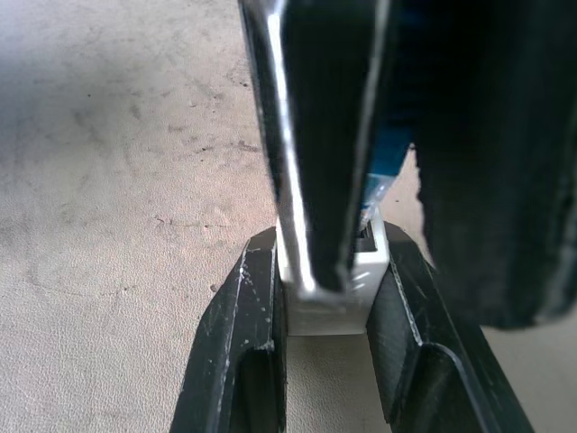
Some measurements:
Can you measure pixel x=394, y=268 to pixel x=61, y=209?
A) 15.6 centimeters
B) 40.6 centimeters
C) 25.2 centimeters
D) 9.7 centimeters
D
checking depth order, pixel x=99, y=409 or pixel x=39, y=194 nearer the camera?
A) pixel x=99, y=409
B) pixel x=39, y=194
A
In this picture, how far from the camera is pixel x=63, y=291?
A) 32.6 centimeters
B) 17.3 centimeters
C) 9.2 centimeters
C
